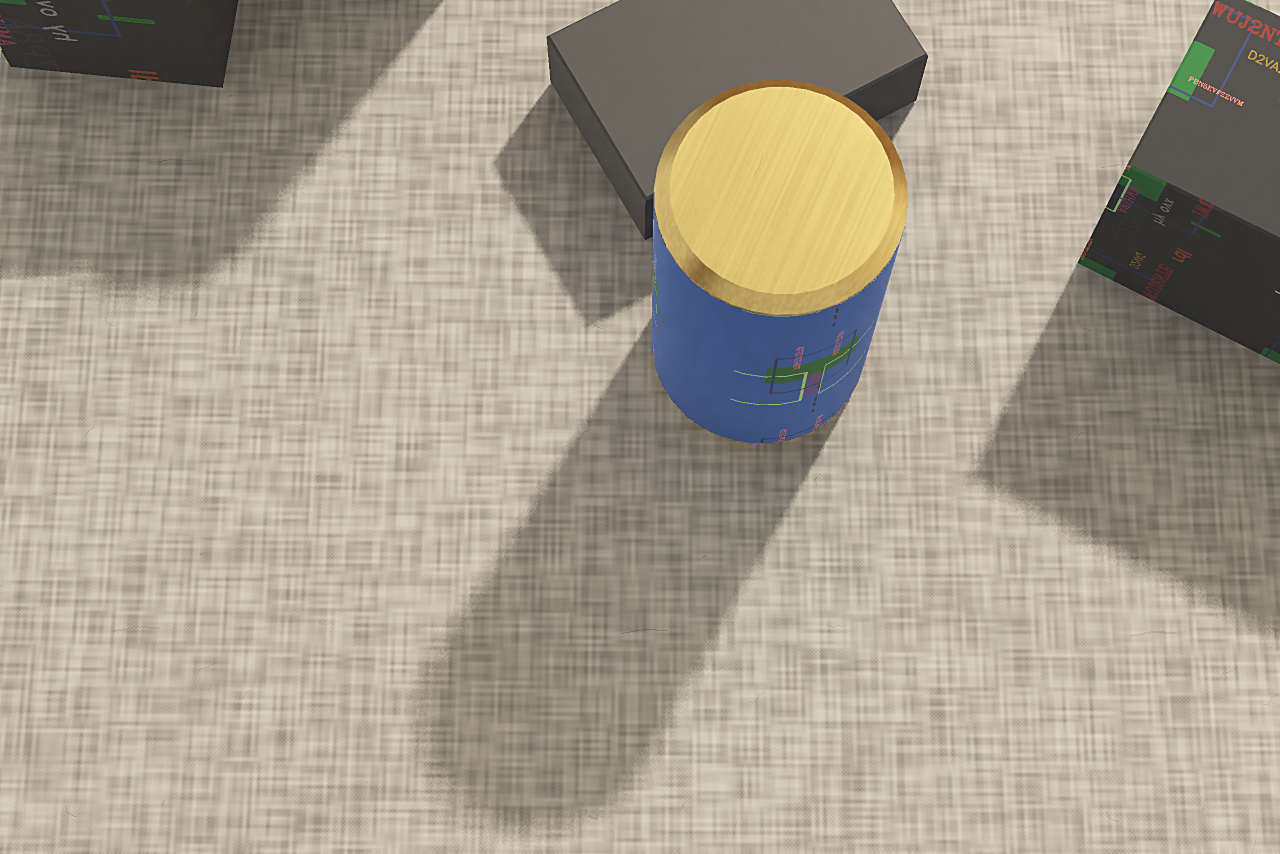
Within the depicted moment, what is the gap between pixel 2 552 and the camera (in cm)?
67.7

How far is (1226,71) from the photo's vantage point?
25.22 inches

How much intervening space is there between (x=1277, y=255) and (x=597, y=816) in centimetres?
25.2

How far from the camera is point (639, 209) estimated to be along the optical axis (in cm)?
69.0

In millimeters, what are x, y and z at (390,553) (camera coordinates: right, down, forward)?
(-75, 38, 677)

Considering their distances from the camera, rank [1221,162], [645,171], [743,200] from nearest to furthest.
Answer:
[743,200]
[1221,162]
[645,171]

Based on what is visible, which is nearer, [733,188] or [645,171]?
[733,188]

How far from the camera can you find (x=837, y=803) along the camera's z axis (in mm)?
654

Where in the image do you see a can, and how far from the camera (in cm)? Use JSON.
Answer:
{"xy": [771, 257], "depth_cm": 57.4}

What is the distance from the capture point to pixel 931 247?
0.71m

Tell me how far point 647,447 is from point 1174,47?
21.7 cm

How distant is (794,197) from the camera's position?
57.9 cm

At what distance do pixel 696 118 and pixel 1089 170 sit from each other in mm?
180

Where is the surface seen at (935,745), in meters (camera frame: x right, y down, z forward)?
(0.087, 0.093, 0.659)

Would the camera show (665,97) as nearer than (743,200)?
No

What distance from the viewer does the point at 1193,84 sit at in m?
0.64

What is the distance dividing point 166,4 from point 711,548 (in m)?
0.23

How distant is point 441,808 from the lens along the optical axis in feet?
2.15
